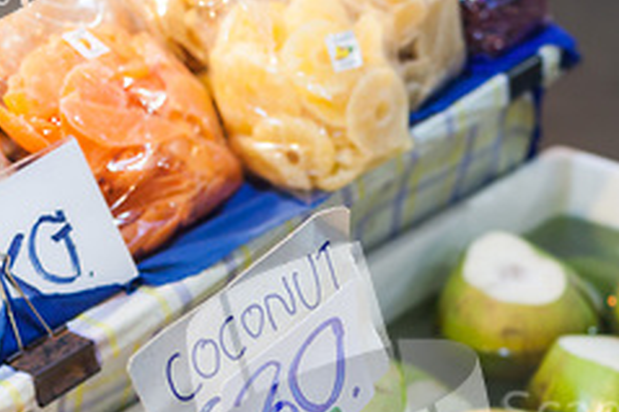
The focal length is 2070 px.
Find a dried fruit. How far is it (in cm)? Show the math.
Pixel: (309, 89)
Edges: (236, 6), (371, 164)
Size in pixels = √((371 - 236)² + (164 - 6)²) = 208 px
Actual size ≈ 14.4 cm
Distance from the camera = focal length × actual size / size in pixels = 2070 × 14.4 / 208 = 143.3 cm
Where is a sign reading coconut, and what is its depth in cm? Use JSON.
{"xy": [262, 366], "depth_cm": 118.5}
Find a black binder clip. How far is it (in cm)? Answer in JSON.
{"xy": [50, 348], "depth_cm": 131.8}
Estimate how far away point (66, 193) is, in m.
1.33
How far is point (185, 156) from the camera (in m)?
1.41
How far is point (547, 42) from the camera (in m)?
1.68
